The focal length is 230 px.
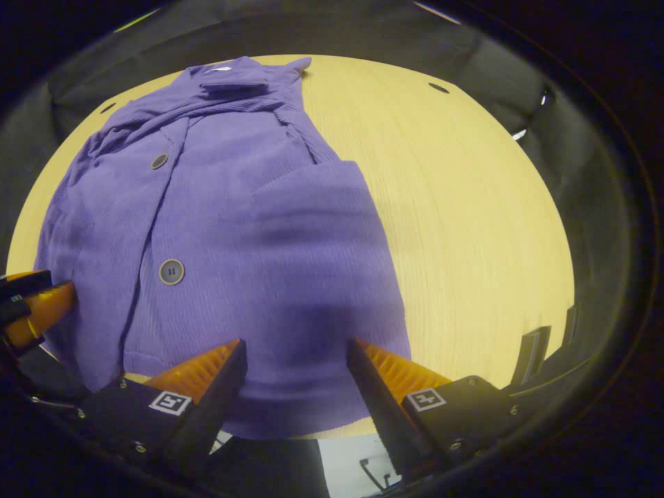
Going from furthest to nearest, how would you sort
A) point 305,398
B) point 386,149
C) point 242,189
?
point 386,149, point 242,189, point 305,398

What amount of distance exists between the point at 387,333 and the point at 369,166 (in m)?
0.156

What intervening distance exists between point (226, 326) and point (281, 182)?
0.119 m

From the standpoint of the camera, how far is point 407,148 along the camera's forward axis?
20.8 centimetres

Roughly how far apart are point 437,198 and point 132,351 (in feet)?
0.966

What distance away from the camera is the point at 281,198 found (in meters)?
0.147

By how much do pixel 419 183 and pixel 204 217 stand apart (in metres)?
0.186

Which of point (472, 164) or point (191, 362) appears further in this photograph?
point (472, 164)

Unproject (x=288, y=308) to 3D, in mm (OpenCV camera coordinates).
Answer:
(-26, 41, 126)

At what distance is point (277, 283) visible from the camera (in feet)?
0.426

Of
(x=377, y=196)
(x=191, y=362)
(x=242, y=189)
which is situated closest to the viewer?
(x=191, y=362)

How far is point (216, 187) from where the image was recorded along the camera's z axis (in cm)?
14.9

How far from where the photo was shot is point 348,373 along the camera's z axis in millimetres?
124

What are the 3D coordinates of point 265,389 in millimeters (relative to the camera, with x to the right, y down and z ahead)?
(-38, 103, 111)

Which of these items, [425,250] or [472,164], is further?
[472,164]

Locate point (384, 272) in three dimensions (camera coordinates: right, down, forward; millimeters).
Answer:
(35, 18, 144)

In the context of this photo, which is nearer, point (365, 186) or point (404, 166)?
point (365, 186)

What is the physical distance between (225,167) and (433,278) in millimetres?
193

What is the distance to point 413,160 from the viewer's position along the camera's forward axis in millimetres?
201

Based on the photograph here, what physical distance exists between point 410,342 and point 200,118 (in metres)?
0.321

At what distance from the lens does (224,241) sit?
0.440 feet

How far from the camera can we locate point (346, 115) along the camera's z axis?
8.66 inches

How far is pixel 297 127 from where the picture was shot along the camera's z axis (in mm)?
171
